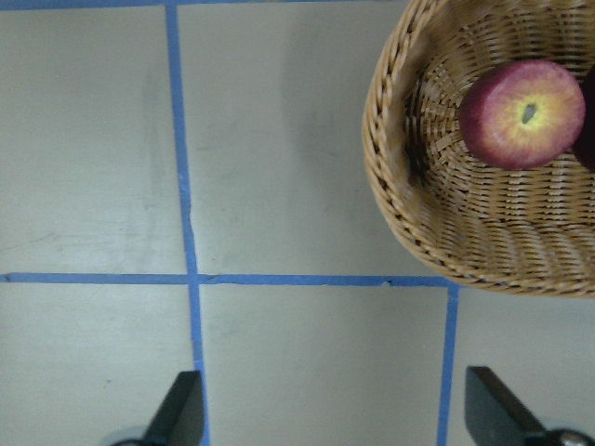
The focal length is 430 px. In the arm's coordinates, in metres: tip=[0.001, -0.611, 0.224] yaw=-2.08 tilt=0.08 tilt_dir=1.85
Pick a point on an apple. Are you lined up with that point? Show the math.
Apple: at (522, 111)
Where the gripper would land: (327, 245)
Error right in the image: about 0.125 m
Error up in the image: about 0.105 m
Image right, in the arm's axes = (cos(yaw), sin(yaw)) = (cos(-2.08), sin(-2.08)) = (-0.487, -0.873)
Image up, in the arm's axes = (-sin(yaw), cos(yaw)) = (0.873, -0.487)
Move = error right * image right + error up * image up = 0.125 * (-0.487, -0.873) + 0.105 * (0.873, -0.487) = (0.031, -0.160) m
Goal = tip + move = (0.001, -0.611) + (0.031, -0.160) = (0.032, -0.771) m
Length of the move = sqrt(0.031^2 + (-0.160)^2) = 0.163 m
Lined up (within 0.02 m)? 0.163 >= 0.02, so no
